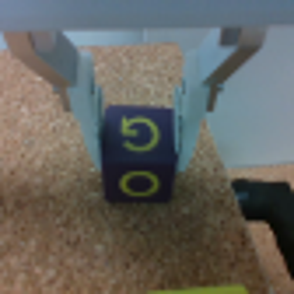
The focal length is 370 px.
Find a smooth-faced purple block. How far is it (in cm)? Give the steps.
Position in the image: (138, 155)
Edges: (103, 154), (173, 154)
Apparent span = 173 - 103 = 70 px
True span ~ 3.5 cm
Distance from the camera = focal length * true span / apparent span = 370 * 3.5 / 70 = 18.5 cm
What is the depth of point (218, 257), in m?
0.172
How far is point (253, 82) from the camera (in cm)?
40.2
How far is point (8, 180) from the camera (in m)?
0.206
